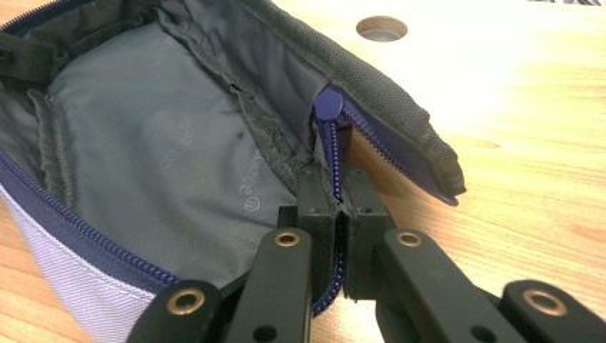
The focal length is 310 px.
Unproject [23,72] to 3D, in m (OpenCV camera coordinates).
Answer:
(-0.165, -0.059, 0.183)

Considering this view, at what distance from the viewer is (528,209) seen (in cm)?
17.9

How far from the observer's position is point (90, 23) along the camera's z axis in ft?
0.653

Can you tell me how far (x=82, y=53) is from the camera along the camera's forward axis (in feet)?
0.671

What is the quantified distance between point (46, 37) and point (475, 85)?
0.300m

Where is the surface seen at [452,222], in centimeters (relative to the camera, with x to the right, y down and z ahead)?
(8.5, 2.9, 17.6)

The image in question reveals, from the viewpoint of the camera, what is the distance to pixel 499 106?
0.230 meters

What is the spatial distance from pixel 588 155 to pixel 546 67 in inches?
3.70

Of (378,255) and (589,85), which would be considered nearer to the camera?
(378,255)

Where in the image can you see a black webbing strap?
(399, 107)

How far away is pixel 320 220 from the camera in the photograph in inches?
3.03

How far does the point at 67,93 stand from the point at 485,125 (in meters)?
0.274

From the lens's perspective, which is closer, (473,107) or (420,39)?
(473,107)

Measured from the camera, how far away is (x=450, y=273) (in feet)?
0.192

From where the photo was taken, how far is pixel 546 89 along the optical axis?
23.9 centimetres

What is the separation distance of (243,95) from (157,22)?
10.3 cm

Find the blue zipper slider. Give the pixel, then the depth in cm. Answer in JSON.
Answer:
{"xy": [329, 106], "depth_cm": 8.6}

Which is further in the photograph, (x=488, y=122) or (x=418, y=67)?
(x=418, y=67)

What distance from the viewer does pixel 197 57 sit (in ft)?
0.592
